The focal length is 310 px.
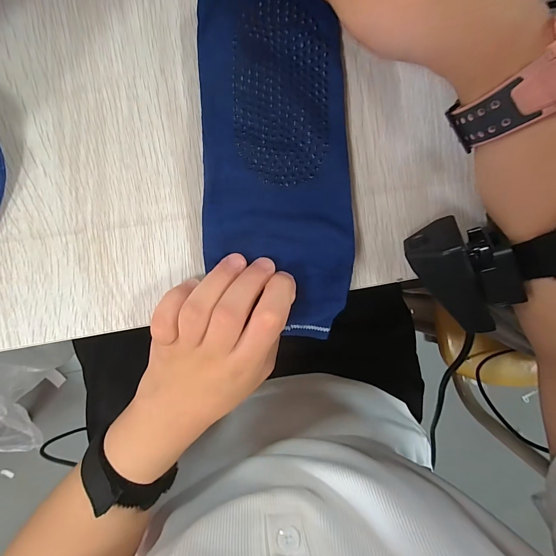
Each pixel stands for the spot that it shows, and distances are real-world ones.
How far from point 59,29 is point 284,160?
14.5 centimetres

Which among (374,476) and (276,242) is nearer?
(276,242)

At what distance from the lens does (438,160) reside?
0.21 meters

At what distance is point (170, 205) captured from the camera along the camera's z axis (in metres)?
0.18

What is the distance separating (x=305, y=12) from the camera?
0.18 meters

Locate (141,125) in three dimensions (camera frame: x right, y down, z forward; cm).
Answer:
(-8.0, -8.9, 17.2)

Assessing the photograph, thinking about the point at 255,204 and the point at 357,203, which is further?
the point at 357,203

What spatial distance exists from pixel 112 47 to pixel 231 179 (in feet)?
0.33

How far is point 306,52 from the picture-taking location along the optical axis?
0.597ft

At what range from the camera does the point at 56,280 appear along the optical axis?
0.17 metres

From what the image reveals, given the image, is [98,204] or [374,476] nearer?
[98,204]

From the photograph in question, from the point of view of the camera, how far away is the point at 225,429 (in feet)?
1.00

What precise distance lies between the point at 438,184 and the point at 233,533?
256mm

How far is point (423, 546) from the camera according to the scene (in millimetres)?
167

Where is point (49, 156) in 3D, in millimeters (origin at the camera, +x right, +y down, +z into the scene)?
(-129, -68, 163)

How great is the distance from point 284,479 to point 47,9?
32.6cm

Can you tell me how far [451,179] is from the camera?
0.21 meters

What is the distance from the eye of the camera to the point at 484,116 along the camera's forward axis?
0.480 ft

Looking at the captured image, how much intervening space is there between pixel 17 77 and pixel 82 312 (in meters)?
0.13

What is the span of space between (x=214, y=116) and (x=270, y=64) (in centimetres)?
4.6

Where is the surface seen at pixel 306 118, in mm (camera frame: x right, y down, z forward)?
(16, -95, 184)
